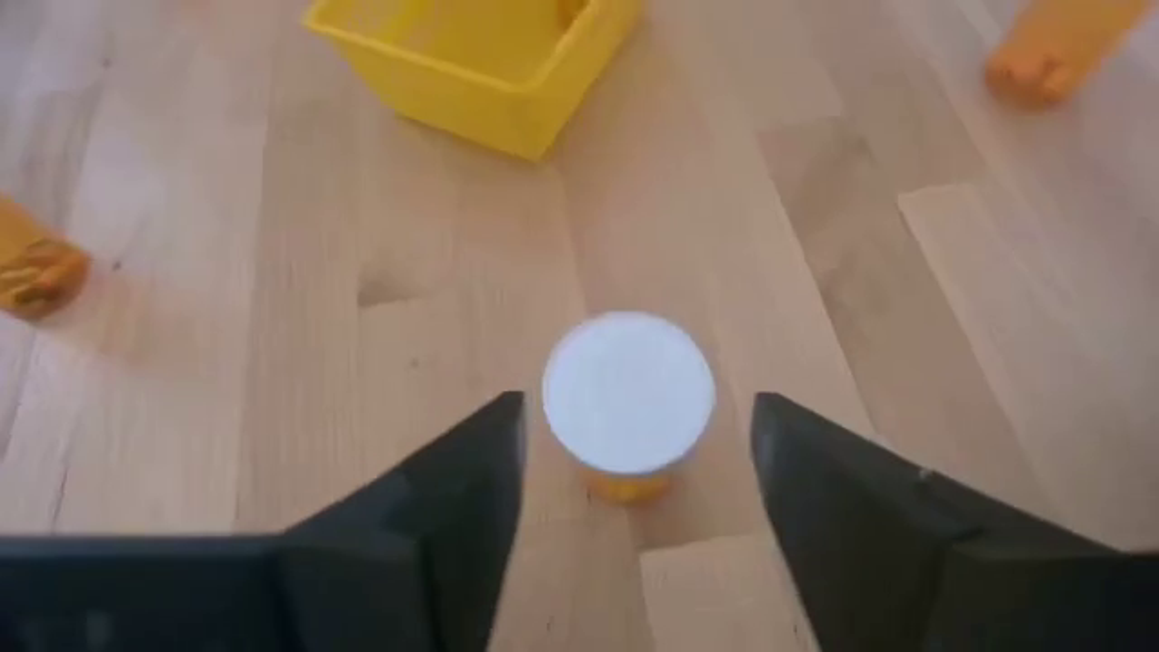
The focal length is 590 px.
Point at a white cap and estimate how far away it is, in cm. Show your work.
Position in the image: (629, 390)
Edges: (544, 393), (714, 393)
Size in the image = 714 - 544 = 170 px
Actual size ≈ 4.7 cm
Distance = focal length * actual size / size in the image = 590 * 4.7 / 170 = 16.3 cm
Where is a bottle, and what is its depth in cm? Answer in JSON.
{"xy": [1069, 33], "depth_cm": 25.7}
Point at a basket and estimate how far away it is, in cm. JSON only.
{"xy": [473, 75], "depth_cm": 23.5}
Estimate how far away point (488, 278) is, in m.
0.265
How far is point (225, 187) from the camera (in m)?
0.306
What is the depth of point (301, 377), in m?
0.248
